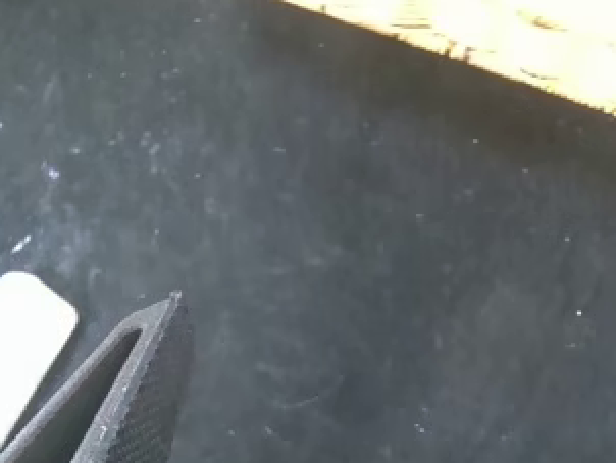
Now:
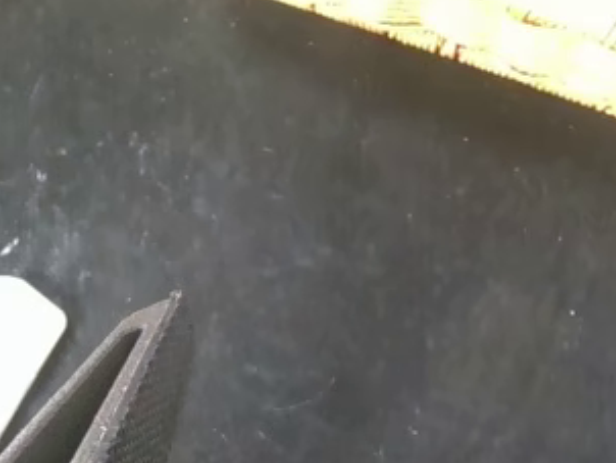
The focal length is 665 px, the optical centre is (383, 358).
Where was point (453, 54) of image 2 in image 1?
[463, 56]
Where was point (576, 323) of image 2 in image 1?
[582, 323]
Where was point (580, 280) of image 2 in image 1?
[587, 280]
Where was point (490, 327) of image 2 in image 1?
[497, 326]
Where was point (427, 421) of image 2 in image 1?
[434, 419]
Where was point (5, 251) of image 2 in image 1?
[16, 248]
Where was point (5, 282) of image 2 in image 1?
[16, 278]
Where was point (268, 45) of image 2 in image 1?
[279, 47]
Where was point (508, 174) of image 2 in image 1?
[516, 175]
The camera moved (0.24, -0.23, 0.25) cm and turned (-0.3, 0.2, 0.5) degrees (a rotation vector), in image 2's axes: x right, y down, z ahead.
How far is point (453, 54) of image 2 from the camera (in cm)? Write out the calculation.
Match in image 1: (463, 56)
Lens distortion: small
With the camera's turn undone = (463, 56) rotated by (0.3, -0.2, -0.5) degrees = (458, 51)
Shift in x = 458 - 453 = 5 px, too small to triangulate
Estimated depth ≈ 25.6 cm
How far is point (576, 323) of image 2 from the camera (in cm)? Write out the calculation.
Match in image 1: (582, 323)
Lens distortion: small
With the camera's turn undone = (582, 323) rotated by (0.3, -0.2, -0.5) degrees = (579, 318)
Shift in y = 318 - 323 = -5 px, too small to triangulate
Estimated depth ≈ 25.2 cm
